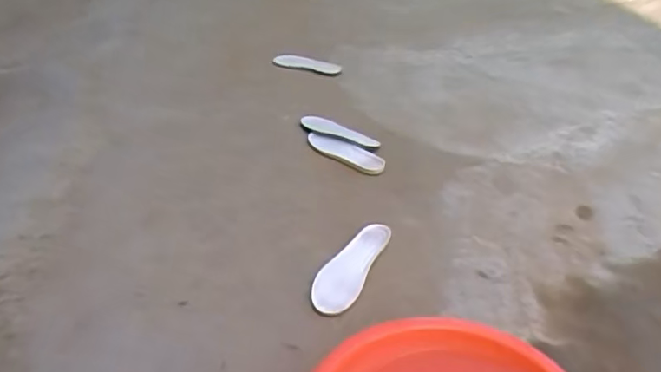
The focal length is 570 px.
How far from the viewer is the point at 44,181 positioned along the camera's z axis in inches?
53.07

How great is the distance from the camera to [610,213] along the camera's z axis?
1131 mm

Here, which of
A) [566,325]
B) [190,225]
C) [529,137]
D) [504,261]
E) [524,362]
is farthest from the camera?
[529,137]

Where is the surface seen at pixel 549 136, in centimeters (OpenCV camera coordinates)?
(52.2, -11.8, 134.4)

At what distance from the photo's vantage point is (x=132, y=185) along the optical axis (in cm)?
138.4

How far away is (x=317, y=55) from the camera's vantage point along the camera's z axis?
6.229ft

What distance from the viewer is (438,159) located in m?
1.355

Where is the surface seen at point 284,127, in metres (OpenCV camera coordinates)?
(-0.116, -0.150, 1.464)

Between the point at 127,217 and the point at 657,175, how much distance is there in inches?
45.22

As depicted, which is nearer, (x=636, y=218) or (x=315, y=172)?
(x=636, y=218)

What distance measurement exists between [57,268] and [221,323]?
39.6cm

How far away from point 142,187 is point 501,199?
823 millimetres

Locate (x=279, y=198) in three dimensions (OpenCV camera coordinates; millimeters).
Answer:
(-109, 25, 1245)

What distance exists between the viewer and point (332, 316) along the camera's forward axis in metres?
0.942

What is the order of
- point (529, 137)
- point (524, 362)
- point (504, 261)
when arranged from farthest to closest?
1. point (529, 137)
2. point (504, 261)
3. point (524, 362)

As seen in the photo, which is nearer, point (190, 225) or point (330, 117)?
point (190, 225)

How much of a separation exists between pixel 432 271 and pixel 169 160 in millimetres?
735

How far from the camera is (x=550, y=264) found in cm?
101.7

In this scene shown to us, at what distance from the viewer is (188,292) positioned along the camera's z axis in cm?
101.9

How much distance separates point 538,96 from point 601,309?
2.340ft

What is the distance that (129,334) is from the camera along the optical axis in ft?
3.247

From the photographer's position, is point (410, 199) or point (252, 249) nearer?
point (252, 249)

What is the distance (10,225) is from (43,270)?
7.65 inches
